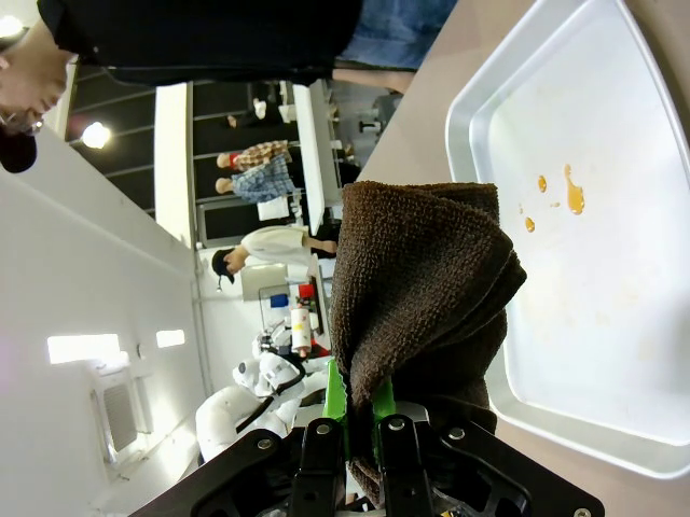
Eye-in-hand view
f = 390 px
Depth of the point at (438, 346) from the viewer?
0.129 meters.
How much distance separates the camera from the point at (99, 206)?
2.894 meters.
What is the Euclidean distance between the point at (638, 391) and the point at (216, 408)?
1.017 meters.
